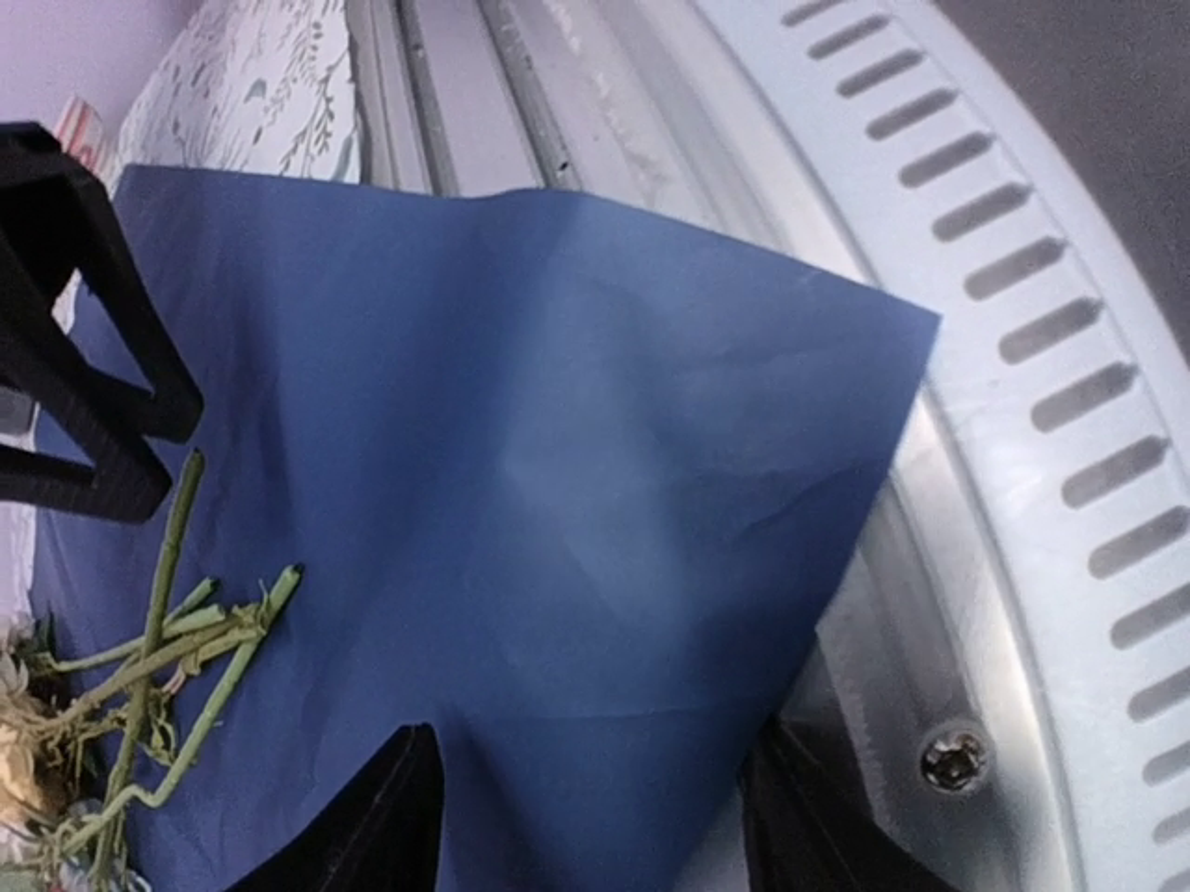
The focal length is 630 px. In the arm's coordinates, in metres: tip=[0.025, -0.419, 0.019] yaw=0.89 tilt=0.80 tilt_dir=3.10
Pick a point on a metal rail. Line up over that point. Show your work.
Metal rail: pixel (1014, 560)
Where the gripper would land: (618, 744)
Offset right in the image ≈ 0.063 m
Offset up in the image ≈ 0.030 m
Image right, in the arm's axes = (cos(yaw), sin(yaw)) = (cos(0.89), sin(0.89)) = (0.629, 0.777)
Image up, in the arm's axes = (-sin(yaw), cos(yaw)) = (-0.777, 0.629)
Move = offset right × image right + offset up × image up = 0.063 × (0.629, 0.777) + 0.030 × (-0.777, 0.629) = (0.016, 0.068) m
Goal = tip + move = (0.025, -0.419) + (0.016, 0.068) = (0.041, -0.351) m
Distance to move = √(0.016² + 0.068²) = 0.070 m
Lined up before the move (within 0.02 m)? 0.070 ≥ 0.02, so no
